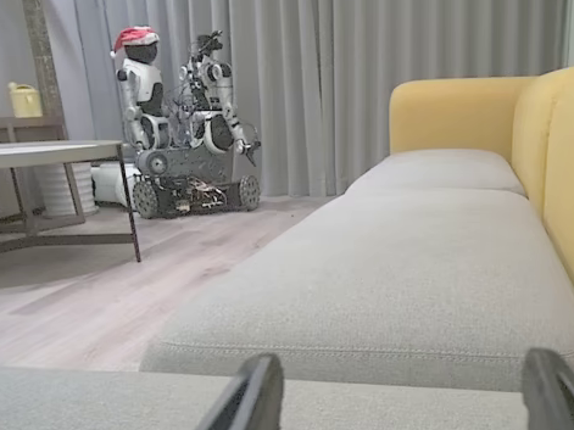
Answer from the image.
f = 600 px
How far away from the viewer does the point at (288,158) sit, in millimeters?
roughly 4050 mm

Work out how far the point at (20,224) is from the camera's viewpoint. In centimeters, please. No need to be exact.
roughly 332 cm

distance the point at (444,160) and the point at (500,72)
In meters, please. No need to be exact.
roughly 1.56 m

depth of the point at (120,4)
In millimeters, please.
roughly 4245 mm

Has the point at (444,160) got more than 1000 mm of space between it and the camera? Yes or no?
yes

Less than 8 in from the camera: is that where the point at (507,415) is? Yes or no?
no

